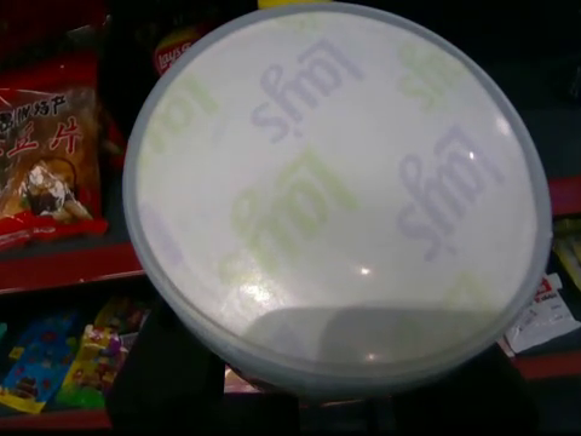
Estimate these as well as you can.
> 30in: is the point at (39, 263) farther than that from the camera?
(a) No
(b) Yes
(a)
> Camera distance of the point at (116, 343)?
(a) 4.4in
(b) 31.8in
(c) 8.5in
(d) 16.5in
(b)
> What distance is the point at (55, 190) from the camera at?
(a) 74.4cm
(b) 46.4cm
(b)
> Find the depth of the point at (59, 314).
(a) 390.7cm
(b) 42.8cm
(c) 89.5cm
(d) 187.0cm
(c)
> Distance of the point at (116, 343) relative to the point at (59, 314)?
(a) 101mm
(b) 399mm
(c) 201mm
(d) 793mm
(c)
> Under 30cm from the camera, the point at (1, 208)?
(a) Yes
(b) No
(b)
